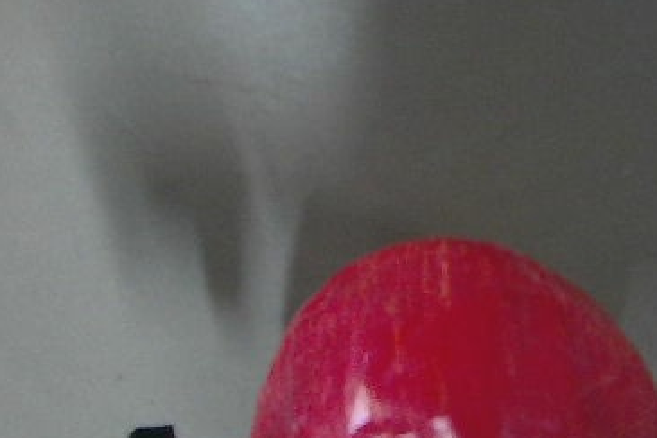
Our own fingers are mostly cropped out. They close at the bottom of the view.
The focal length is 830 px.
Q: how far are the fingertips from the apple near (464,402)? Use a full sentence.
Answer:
The apple near (464,402) is located 1.4 in from the end effector's fingertips.
